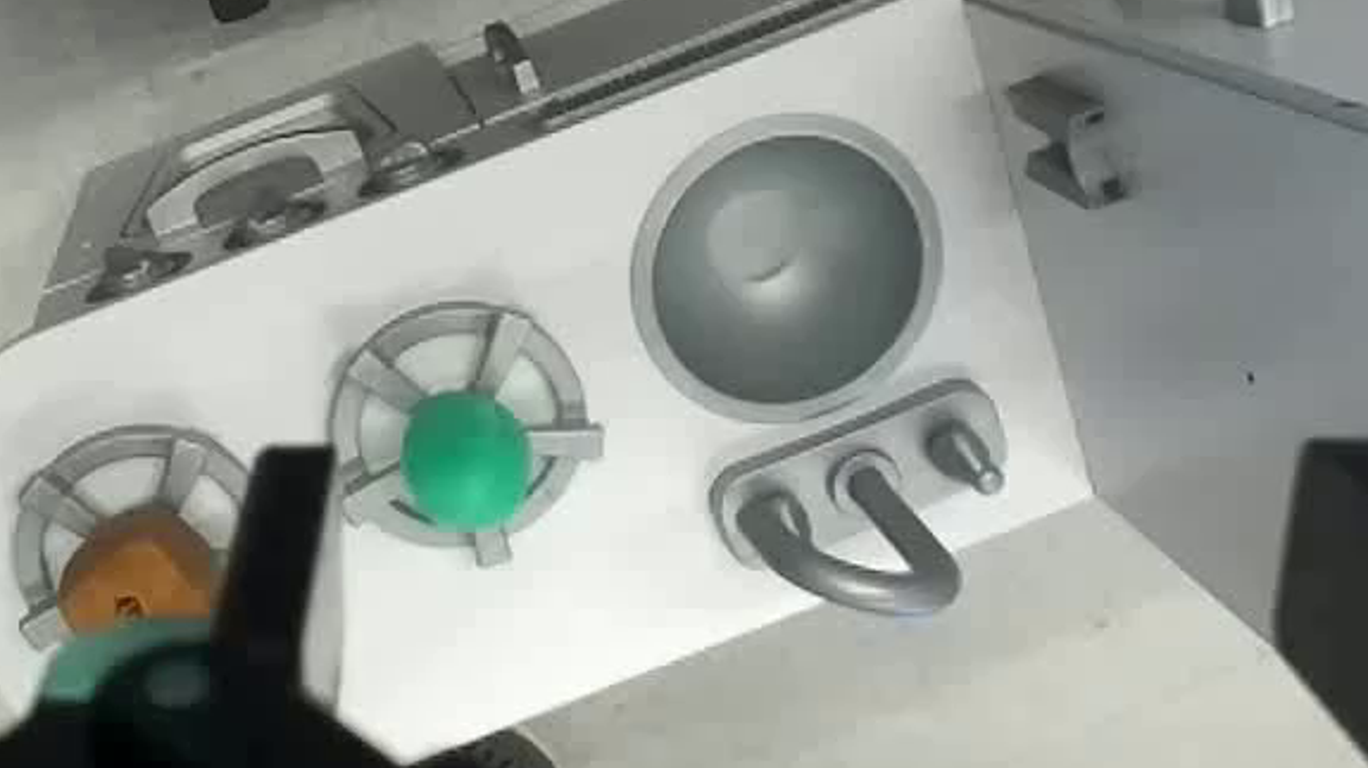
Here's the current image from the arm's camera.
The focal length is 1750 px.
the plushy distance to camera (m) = 0.857
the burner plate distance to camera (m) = 0.895
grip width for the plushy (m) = 0.067
